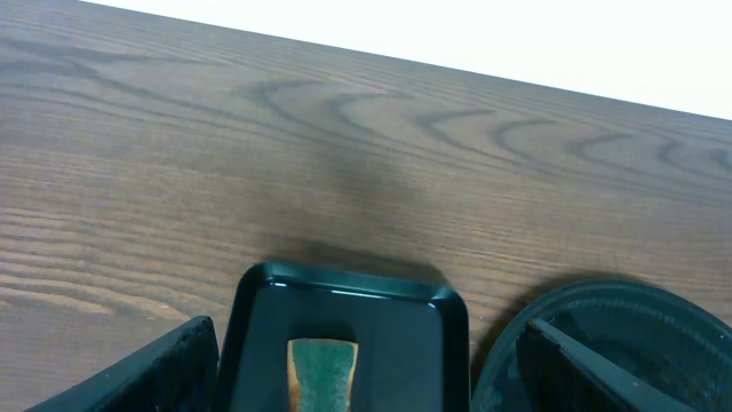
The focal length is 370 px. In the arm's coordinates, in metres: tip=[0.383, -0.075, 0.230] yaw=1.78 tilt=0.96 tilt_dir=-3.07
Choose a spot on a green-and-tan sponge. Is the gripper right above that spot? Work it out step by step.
Green-and-tan sponge: at (323, 370)
Where the gripper would land: (313, 381)
Gap right in the image: about 0.007 m
Gap up in the image: about 0.008 m
Image right, in the arm's axes = (cos(yaw), sin(yaw)) = (cos(1.78), sin(1.78)) = (-0.208, 0.978)
Image up, in the arm's axes = (-sin(yaw), cos(yaw)) = (-0.978, -0.208)
Move = gap right * image right + gap up * image up = 0.007 * (-0.208, 0.978) + 0.008 * (-0.978, -0.208) = (-0.009, 0.005) m
Goal = tip + move = (0.383, -0.075) + (-0.009, 0.005) = (0.374, -0.070) m
Distance to move = sqrt((-0.009)^2 + 0.005^2) = 0.010 m
Lined up (within 0.02 m)? 0.010 < 0.02, so yes
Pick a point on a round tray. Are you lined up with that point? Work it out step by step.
Round tray: at (641, 315)
Where the gripper would land: (313, 381)
Gap right in the image: about 0.325 m
Gap up in the image: about 0.066 m
Image right, in the arm's axes = (cos(yaw), sin(yaw)) = (cos(1.78), sin(1.78)) = (-0.208, 0.978)
Image up, in the arm's axes = (-sin(yaw), cos(yaw)) = (-0.978, -0.208)
Move = gap right * image right + gap up * image up = 0.325 * (-0.208, 0.978) + 0.066 * (-0.978, -0.208) = (-0.132, 0.304) m
Goal = tip + move = (0.383, -0.075) + (-0.132, 0.304) = (0.251, 0.229) m
Distance to move = sqrt((-0.132)^2 + 0.304^2) = 0.331 m
Lined up (within 0.02 m)? 0.331 >= 0.02, so no
